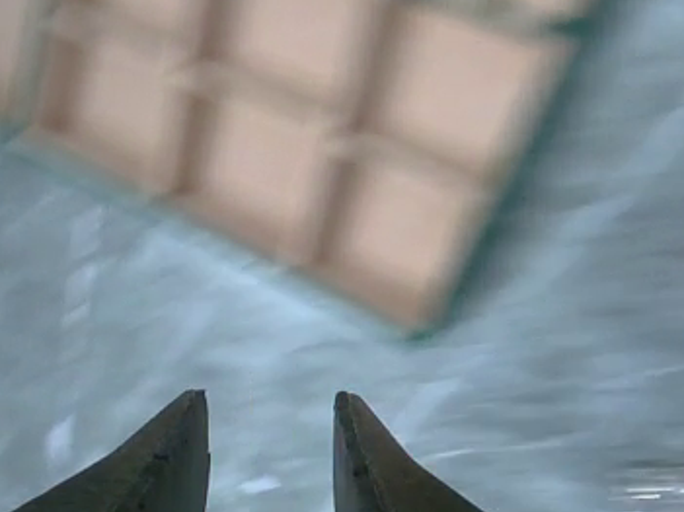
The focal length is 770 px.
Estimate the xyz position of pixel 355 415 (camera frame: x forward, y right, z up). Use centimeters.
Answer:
(12.8, 0.2, -2.7)

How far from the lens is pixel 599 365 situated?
8.74 inches

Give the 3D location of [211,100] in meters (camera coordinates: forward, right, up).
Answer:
(0.239, -0.041, 0.048)

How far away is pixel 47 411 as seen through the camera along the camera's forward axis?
294 mm

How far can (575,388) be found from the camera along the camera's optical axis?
225 millimetres

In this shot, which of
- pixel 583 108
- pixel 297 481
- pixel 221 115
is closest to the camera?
pixel 583 108

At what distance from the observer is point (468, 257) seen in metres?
0.22

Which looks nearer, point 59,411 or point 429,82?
point 429,82

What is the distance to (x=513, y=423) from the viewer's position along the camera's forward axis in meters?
0.23

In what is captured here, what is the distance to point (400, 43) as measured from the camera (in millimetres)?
218

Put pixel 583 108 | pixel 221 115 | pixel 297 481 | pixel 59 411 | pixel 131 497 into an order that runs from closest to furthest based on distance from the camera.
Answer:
pixel 131 497
pixel 583 108
pixel 221 115
pixel 297 481
pixel 59 411

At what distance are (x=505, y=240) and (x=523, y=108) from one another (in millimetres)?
41

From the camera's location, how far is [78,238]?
0.27 meters

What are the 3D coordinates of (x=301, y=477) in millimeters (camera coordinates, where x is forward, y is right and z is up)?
(262, -14, -77)

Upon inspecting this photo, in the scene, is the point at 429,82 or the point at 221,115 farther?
the point at 221,115

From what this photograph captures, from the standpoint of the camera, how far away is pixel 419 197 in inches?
8.85

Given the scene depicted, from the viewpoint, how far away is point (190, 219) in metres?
0.23

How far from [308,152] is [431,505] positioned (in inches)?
6.16

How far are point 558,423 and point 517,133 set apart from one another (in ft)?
0.29

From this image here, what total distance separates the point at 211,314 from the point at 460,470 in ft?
0.32

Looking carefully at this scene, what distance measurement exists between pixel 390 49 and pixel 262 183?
56 mm

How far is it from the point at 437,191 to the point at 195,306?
0.308 ft

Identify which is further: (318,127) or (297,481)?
(297,481)
